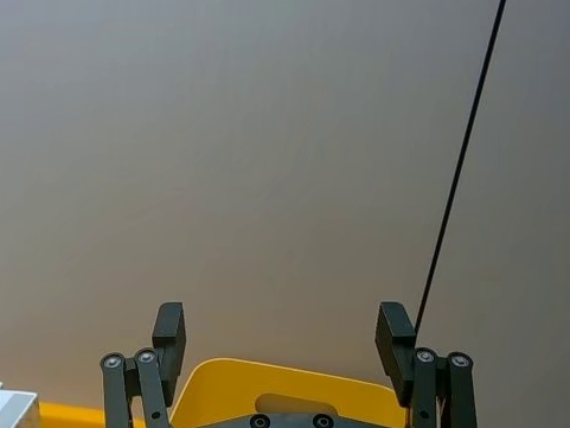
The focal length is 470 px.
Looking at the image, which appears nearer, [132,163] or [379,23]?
[379,23]

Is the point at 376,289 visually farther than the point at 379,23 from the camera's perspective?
Yes

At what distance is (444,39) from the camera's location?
1.171 feet

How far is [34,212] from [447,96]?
1.187 feet

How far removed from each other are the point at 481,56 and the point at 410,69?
0.172ft

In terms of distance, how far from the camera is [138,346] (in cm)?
43.9

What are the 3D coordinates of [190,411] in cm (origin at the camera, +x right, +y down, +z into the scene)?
(-8.3, 17.4, 39.9)

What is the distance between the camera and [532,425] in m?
0.453

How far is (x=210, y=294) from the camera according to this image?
422 millimetres

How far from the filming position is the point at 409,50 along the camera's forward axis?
359mm

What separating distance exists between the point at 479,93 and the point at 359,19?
108mm

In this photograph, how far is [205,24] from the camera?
0.356m

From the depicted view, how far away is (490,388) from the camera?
0.443m

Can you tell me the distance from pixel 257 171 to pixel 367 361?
0.206 m

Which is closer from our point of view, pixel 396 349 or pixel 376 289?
pixel 396 349

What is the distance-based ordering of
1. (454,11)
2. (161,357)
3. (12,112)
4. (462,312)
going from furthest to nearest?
1. (462,312)
2. (12,112)
3. (454,11)
4. (161,357)

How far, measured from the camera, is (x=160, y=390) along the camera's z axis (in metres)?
0.135

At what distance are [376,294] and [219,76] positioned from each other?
0.752 ft

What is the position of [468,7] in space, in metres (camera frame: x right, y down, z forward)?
(0.133, -0.150, 0.350)

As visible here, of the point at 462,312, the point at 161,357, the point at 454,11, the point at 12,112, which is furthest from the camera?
the point at 462,312

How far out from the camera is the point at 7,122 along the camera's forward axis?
0.380m

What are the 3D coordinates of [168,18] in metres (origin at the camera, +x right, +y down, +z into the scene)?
(-0.090, -0.151, 0.355)

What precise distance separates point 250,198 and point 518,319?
0.852ft
